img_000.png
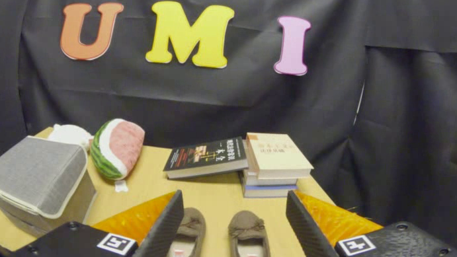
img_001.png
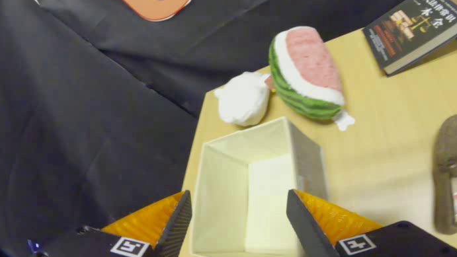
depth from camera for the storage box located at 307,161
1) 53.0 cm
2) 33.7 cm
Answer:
2) 33.7 cm
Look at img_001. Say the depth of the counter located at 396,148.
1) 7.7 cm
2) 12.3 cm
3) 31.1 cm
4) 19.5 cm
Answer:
3) 31.1 cm
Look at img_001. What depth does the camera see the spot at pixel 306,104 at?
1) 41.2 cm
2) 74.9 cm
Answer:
1) 41.2 cm
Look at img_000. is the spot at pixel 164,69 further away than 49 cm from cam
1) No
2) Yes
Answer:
2) Yes
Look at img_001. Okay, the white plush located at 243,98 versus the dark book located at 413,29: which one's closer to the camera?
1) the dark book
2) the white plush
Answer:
1) the dark book
